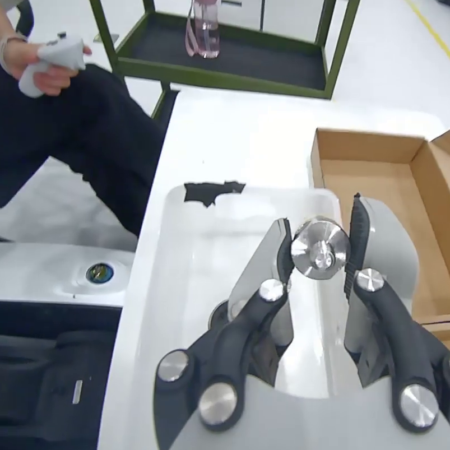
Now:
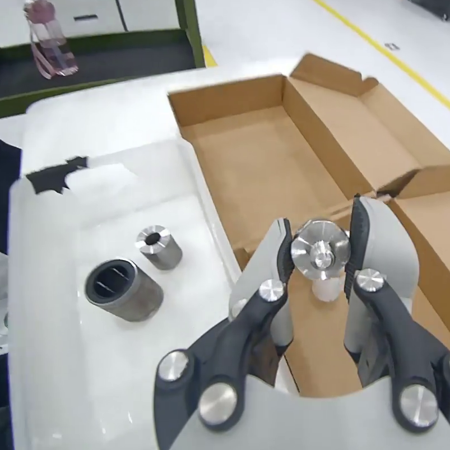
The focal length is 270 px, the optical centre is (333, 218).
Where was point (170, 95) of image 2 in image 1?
[319, 130]
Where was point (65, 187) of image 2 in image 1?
[212, 203]
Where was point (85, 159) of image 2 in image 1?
[242, 186]
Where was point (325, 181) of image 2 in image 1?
[437, 264]
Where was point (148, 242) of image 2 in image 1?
hidden
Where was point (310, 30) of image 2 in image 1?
[425, 69]
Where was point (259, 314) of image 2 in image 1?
on the gripper
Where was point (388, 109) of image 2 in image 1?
out of view
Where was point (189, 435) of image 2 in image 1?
on the gripper
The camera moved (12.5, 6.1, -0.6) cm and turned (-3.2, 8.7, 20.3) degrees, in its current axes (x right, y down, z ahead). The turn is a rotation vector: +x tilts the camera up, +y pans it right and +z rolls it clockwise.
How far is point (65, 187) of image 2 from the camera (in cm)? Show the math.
In image 1: (212, 203)
Lens distortion: too large to triangulate
Estimated depth ≈ 30.3 cm
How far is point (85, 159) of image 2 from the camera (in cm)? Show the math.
In image 1: (242, 186)
Lens distortion: too large to triangulate
Estimated depth ≈ 29.6 cm
